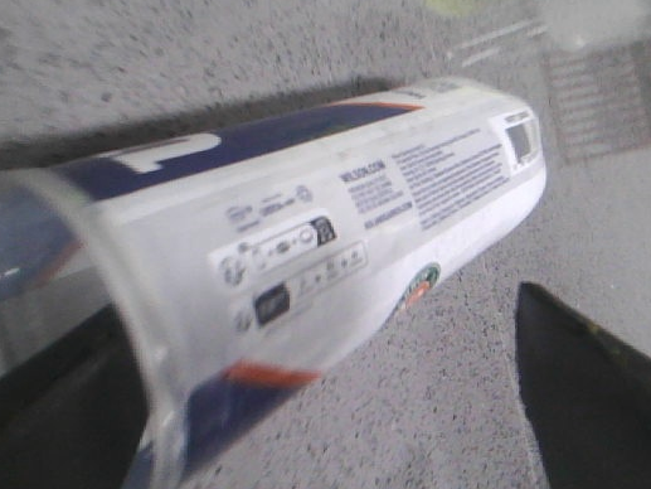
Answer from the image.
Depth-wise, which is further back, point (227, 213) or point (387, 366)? point (387, 366)
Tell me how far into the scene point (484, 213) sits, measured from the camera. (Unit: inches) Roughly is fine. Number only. 8
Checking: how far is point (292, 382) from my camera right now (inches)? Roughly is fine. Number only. 5
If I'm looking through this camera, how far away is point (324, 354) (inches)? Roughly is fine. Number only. 6
